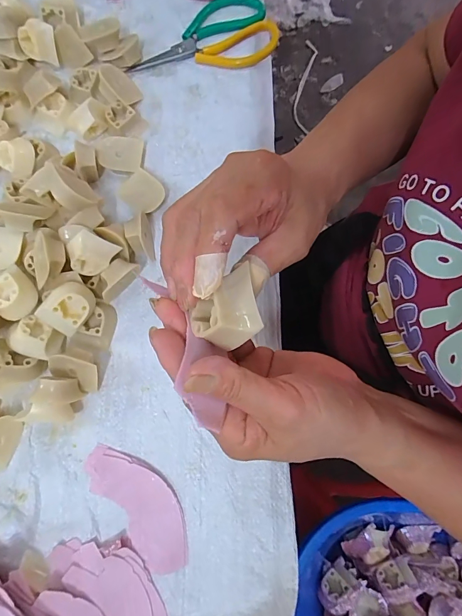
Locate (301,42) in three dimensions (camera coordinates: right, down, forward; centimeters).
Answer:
(25.1, -94.4, 129.1)

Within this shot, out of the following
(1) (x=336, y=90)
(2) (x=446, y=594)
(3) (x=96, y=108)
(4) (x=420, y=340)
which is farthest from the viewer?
(1) (x=336, y=90)

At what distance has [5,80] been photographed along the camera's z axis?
0.393m

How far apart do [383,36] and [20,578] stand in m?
1.712

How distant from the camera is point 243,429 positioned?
200 mm

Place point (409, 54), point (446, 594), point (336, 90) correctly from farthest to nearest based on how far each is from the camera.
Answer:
point (336, 90) > point (446, 594) > point (409, 54)

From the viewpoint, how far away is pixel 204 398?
19.3 cm

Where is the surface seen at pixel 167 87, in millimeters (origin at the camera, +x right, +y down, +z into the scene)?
(-78, -271, 446)

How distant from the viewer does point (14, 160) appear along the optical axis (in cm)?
39.7

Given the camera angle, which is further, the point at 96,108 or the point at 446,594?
the point at 446,594

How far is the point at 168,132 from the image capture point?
431 mm

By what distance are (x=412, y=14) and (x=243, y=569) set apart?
68.39 inches

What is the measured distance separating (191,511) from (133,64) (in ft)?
1.656

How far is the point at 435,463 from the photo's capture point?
215mm

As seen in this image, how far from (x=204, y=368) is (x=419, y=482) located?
0.150 metres

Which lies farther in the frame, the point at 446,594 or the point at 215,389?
the point at 446,594

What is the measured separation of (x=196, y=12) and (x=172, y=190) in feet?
0.811

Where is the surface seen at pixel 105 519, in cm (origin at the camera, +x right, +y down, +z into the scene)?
(-12.0, 20.2, 34.7)

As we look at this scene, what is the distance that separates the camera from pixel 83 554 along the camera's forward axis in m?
0.335

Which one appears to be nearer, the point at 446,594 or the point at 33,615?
the point at 33,615

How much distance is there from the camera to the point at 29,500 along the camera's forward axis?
348mm

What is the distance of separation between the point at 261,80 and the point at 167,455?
0.441 m

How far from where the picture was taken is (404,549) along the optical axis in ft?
1.652
